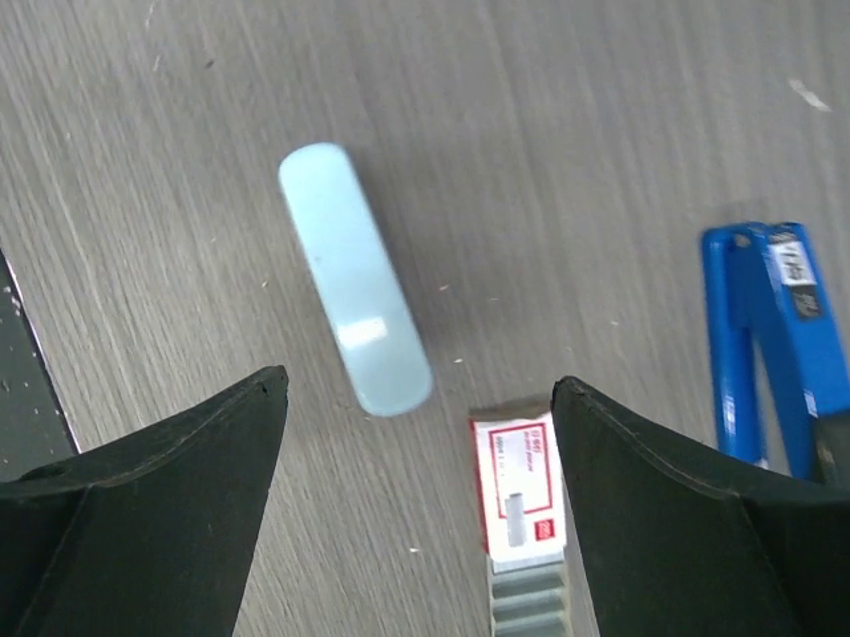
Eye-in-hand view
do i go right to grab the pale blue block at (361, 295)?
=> No.
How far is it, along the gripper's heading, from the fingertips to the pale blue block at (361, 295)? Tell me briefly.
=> Looks like 3.9 centimetres.
